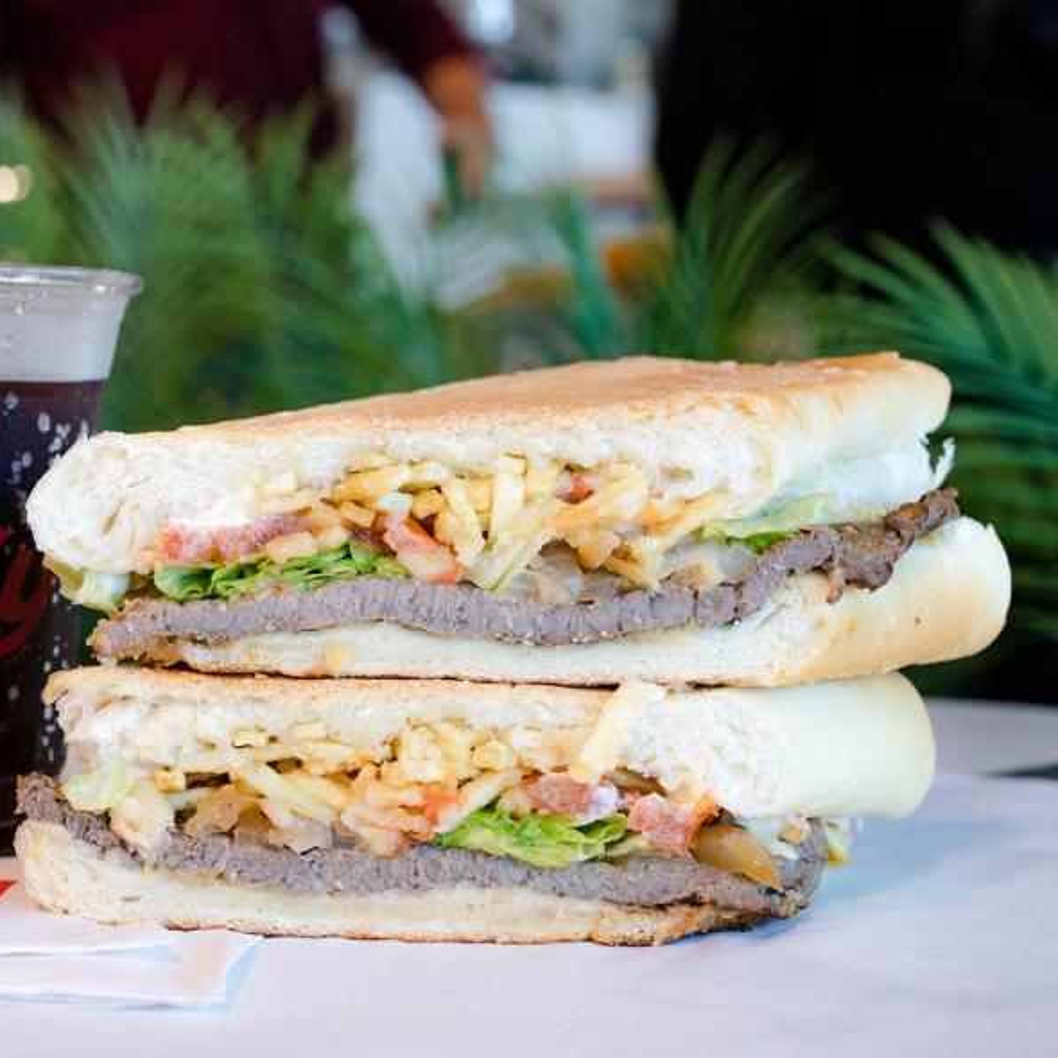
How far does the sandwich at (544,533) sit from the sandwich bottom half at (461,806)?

5.0 cm

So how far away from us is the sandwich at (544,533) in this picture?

50.5 cm

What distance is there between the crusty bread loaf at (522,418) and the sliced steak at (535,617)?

3.5 cm

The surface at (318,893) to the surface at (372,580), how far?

5.7 cm

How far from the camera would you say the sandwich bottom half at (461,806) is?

49.9 cm

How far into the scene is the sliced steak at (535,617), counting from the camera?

50.3 cm

